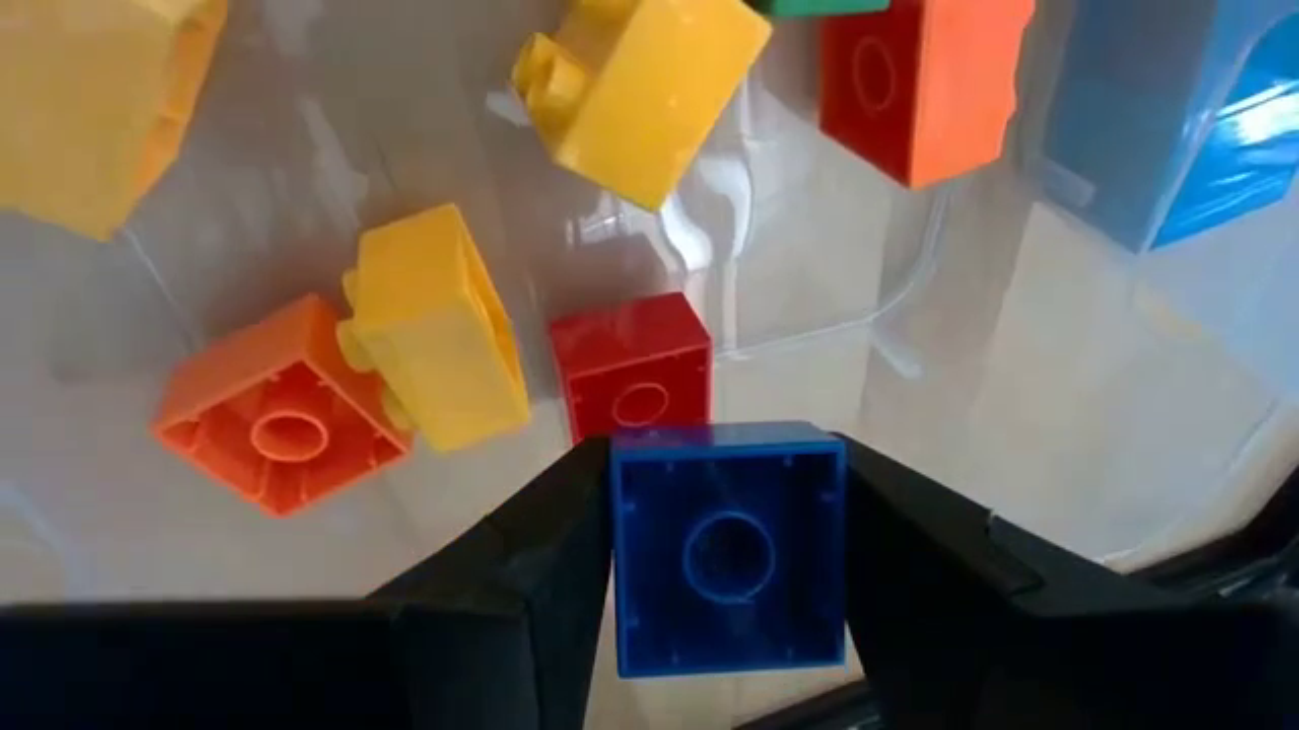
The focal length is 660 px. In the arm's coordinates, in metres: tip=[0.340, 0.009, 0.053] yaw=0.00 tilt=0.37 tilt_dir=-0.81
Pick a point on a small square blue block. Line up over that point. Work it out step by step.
Small square blue block: pixel (729, 548)
Going straight down, the gripper lands at: (709, 478)
Offset right in the image ≈ -0.004 m
Offset up in the image ≈ 0.004 m
Image right, in the arm's axes = (cos(yaw), sin(yaw)) = (cos(0.00), sin(0.00)) = (1.000, 0.000)
Image up, in the arm's axes = (-sin(yaw), cos(yaw)) = (0.000, 1.000)
Move = offset right * image right + offset up * image up = -0.004 * (1.000, 0.000) + 0.004 * (0.000, 1.000) = (-0.004, 0.004) m
Target = tip + move = (0.340, 0.009) + (-0.004, 0.004) = (0.336, 0.013) m
Distance to move = sqrt((-0.004)^2 + 0.004^2) = 0.006 m
Already lined up (within 0.02 m)? 0.006 < 0.02, so yes
